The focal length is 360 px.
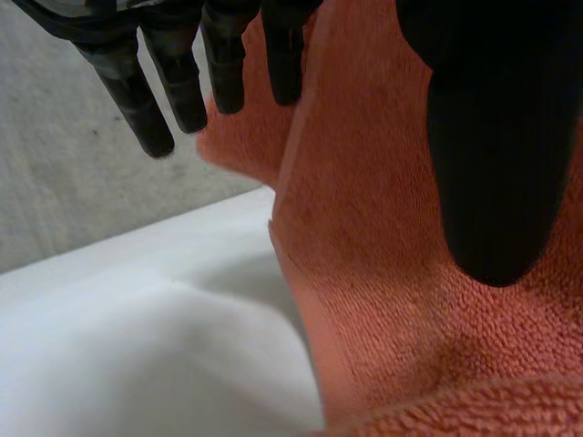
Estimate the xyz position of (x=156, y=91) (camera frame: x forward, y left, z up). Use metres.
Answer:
(0.561, 0.215, 0.205)

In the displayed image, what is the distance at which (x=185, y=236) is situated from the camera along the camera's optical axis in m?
0.445

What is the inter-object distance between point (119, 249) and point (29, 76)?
0.250m

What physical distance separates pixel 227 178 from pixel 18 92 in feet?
1.082

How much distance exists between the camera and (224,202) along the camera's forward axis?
0.648 meters

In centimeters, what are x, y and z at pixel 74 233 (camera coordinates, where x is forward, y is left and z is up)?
(49.5, 30.4, -1.7)

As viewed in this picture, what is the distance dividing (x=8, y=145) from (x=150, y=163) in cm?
18.0

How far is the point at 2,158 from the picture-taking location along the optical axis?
0.434m

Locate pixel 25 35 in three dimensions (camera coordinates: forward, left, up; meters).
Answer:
(0.444, 0.333, 0.232)

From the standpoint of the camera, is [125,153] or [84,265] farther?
[125,153]

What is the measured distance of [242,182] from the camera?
27.57 inches

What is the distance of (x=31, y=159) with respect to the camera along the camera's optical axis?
455 mm

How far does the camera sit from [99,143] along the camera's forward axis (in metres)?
0.512

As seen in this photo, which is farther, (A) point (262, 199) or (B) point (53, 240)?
(A) point (262, 199)

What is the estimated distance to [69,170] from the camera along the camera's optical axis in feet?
1.596

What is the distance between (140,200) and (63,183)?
0.356 feet

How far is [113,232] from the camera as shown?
20.96 inches

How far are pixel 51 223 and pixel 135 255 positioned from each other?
16.9 cm

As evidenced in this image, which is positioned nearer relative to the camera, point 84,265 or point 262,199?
point 84,265

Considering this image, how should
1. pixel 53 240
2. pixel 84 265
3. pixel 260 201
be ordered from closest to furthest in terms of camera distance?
pixel 84 265
pixel 53 240
pixel 260 201

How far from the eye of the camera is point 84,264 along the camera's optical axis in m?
0.404

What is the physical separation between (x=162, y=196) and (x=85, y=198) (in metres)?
0.116

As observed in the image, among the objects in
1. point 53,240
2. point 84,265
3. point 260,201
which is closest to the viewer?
point 84,265
